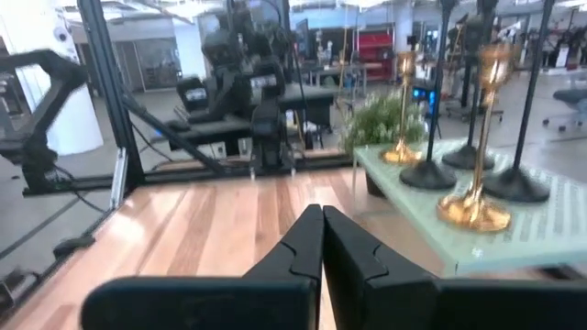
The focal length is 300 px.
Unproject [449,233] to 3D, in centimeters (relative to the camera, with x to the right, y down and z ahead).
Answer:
(14.6, 6.2, 27.6)

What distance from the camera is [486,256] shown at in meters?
0.244

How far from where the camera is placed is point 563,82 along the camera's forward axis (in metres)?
4.168

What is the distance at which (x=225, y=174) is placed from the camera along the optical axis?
0.790m

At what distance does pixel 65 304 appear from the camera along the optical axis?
406 millimetres

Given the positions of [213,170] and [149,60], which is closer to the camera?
[213,170]

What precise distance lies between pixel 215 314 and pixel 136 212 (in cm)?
69.9

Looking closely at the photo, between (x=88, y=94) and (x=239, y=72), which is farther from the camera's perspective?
(x=88, y=94)

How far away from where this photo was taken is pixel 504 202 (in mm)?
324

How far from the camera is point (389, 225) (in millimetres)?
540

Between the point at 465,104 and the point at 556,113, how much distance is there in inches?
44.03

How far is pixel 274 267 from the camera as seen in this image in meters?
0.062

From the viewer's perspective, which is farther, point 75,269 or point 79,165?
point 79,165

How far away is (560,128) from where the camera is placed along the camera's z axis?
3.693 metres

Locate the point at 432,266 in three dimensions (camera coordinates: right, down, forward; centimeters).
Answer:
(20.3, 14.6, 43.4)

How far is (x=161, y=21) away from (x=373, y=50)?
3.015 metres

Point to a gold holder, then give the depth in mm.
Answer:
[472, 206], 288 mm

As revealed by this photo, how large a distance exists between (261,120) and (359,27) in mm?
4296
